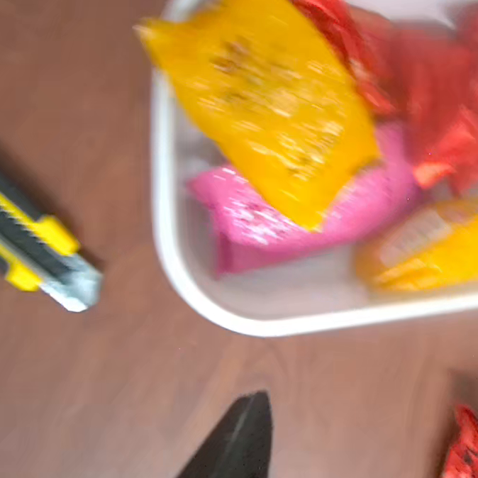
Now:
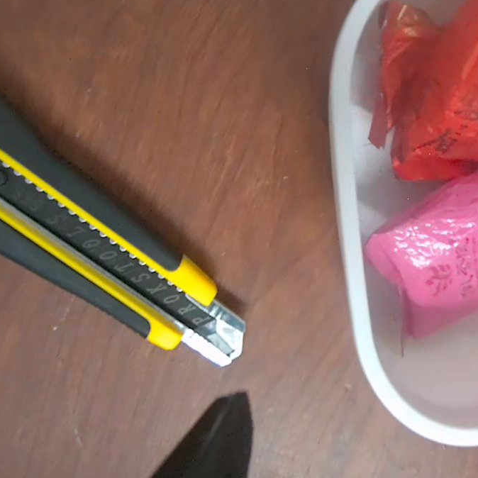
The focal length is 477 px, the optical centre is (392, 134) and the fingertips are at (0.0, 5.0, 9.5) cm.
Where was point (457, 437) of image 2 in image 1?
[254, 327]
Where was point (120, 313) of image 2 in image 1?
out of view
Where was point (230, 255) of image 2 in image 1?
[94, 220]
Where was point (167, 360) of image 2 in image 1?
[28, 306]
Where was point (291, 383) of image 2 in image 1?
[142, 337]
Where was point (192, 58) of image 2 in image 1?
[77, 65]
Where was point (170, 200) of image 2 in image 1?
[46, 172]
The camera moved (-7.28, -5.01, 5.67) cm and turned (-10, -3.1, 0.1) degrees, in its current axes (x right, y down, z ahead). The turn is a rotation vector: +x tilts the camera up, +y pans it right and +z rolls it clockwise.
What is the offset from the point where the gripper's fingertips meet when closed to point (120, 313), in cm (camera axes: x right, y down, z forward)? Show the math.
Same point in image 1: out of view, so can't triangulate
Depth ≈ 17.8 cm
Right of the camera ≈ -10.2 cm
Down from the camera ≈ 6.2 cm
From the fingertips = (right, down, depth) − fingertips = (-10.2, 6.2, 17.8) − (0.0, 5.0, 9.5) = (-10.2, 1.2, 8.3) cm
Between the fingers? no
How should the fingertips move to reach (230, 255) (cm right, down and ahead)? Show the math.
Same point in image 1: (94, 220)
Lens distortion: small
Without the rotation = (94, 220) rotated by (10, 3.1, -0.1) degrees = (133, 135)
Parallax in y = 135 − 255 = -120 px
Pixels from centre = 135 − 134 = 1 px
Depth = (focal length × move down − pixels from centre × move ahead) ÷ parallax = (477 × (-5.01) − 1 × 5.67) ÷ (-120) = (-2389.77 − 5.67) ÷ (-120) = -2395.44 ÷ (-120) = 20.0 cm
Right of the camera ≈ -6.8 cm
Down from the camera ≈ 4.8 cm
From the fingertips = (right, down, depth) − fingertips = (-6.8, 4.8, 20.0) − (0.0, 5.0, 9.5) = (-6.8, -0.2, 10.5) cm
Between the fingers? no
